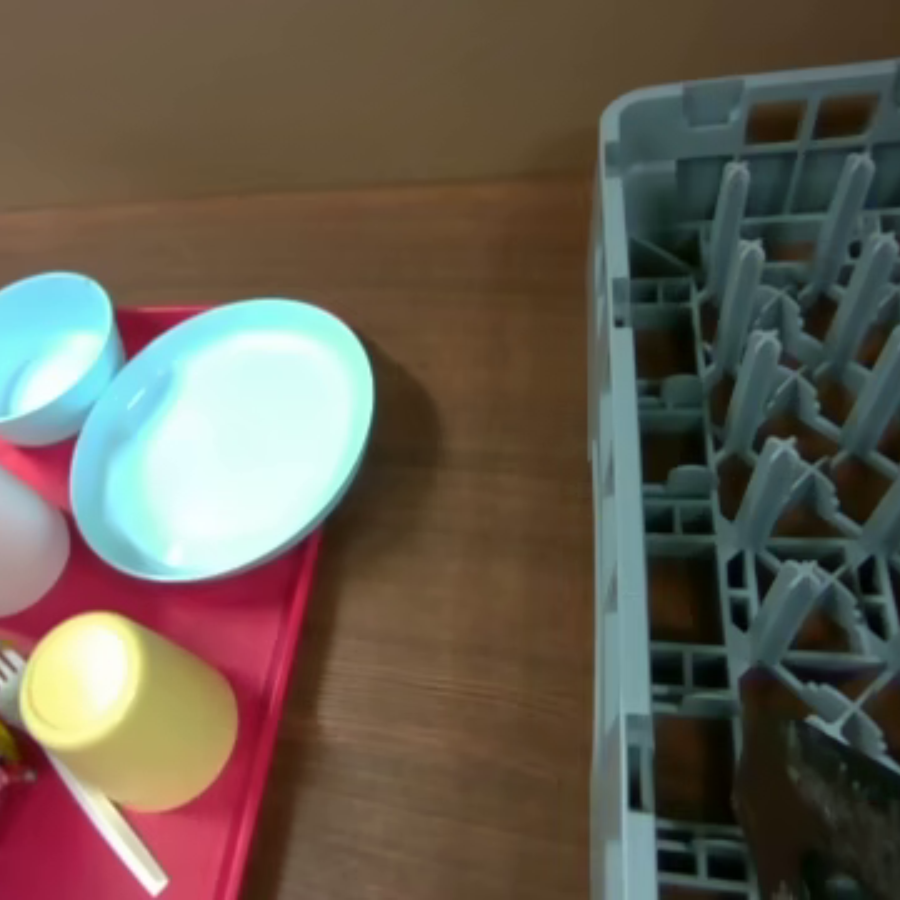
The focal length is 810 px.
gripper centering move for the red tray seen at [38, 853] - Left 5.7 in; down 9.9 in
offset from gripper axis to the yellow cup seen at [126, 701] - Left 3.4 in; down 5.8 in
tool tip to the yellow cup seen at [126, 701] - 9.5 in
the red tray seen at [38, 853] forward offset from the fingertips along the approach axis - 7.3 in
